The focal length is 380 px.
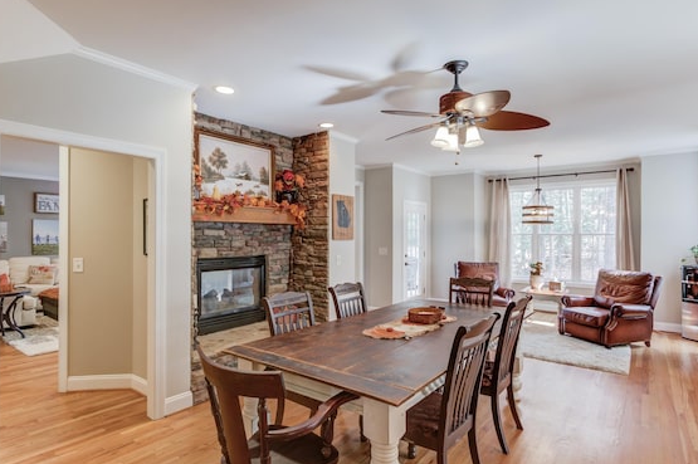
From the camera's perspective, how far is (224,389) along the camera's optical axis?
1.43 m

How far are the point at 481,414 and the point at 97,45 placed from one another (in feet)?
12.6

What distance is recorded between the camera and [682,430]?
2.69 meters

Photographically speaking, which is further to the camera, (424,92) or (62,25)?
(424,92)

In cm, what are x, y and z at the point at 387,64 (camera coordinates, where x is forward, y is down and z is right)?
(273, -119, 28)

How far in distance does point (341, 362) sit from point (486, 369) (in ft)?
4.16

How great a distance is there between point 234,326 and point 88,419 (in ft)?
5.22

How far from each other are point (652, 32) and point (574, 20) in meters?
0.55

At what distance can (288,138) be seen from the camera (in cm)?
485

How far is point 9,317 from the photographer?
5.52 meters

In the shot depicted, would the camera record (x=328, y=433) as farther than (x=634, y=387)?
No

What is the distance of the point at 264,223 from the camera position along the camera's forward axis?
4246 millimetres

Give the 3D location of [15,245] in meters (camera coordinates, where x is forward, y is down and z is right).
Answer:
(7.61, 0.26, -6.34)

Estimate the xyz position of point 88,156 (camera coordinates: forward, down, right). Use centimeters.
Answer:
(366, -70, -240)

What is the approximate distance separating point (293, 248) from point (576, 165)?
5119 mm

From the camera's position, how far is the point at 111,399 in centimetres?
340

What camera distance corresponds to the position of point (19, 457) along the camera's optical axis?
253 centimetres

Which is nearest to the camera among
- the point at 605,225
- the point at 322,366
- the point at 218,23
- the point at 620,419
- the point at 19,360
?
the point at 322,366

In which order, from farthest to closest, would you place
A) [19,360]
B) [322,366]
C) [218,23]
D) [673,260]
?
[673,260] > [19,360] > [218,23] > [322,366]

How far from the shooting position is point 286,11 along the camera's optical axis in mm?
2138

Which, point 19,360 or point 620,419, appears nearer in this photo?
point 620,419

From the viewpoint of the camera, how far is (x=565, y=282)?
669 centimetres

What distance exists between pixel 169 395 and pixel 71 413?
2.64 ft
